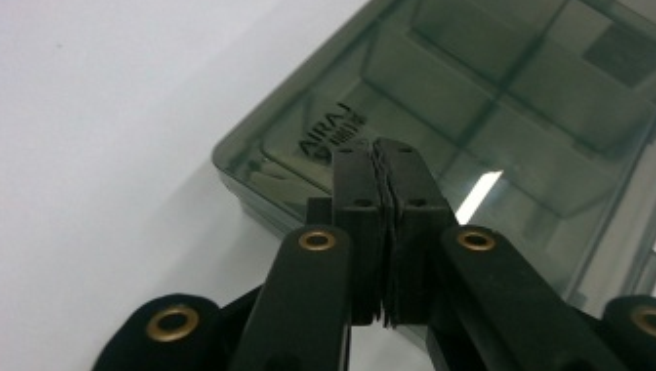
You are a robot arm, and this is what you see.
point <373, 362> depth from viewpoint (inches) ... 7
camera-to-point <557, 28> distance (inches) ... 8
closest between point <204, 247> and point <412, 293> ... point <412, 293>
